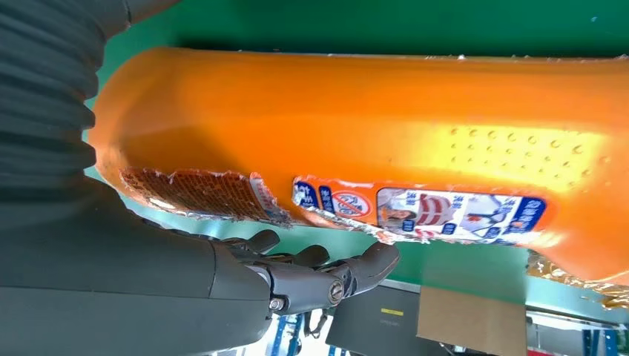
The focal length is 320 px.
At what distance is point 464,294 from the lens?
73.8 cm

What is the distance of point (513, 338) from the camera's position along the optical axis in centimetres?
67.7

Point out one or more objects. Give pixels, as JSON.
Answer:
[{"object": "bottle", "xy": [357, 141]}]
